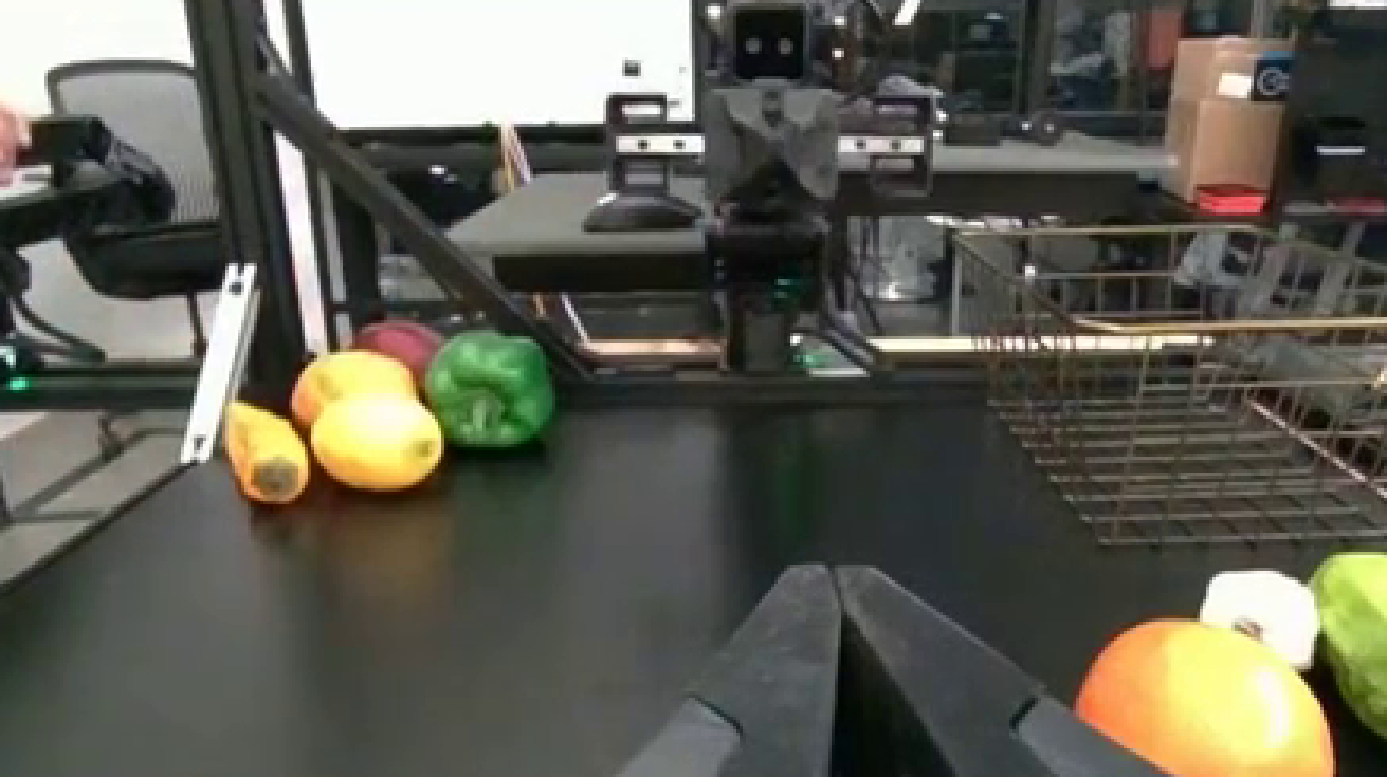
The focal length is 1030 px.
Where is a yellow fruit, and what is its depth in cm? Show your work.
Pixel: (372, 429)
Edges: (312, 442), (442, 442)
Span in pixels = 442 − 312 = 130 px
Physical span ≈ 7.3 cm
Distance = focal length × physical span ÷ span in pixels = 1030 × 7.3 ÷ 130 = 57.8 cm
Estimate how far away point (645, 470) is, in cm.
63.6
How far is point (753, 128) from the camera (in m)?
0.521
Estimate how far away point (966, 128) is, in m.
1.175
